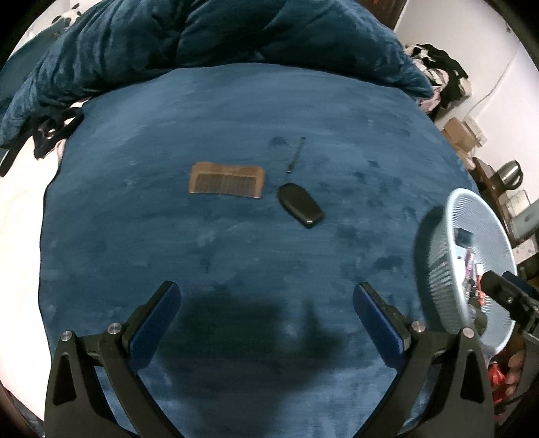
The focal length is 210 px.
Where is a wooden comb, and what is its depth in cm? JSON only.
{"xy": [208, 177], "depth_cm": 25.1}
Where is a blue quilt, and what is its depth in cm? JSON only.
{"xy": [266, 348], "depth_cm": 17.1}
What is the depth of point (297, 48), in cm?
40.8
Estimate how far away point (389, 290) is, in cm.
20.7
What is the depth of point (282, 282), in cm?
20.4
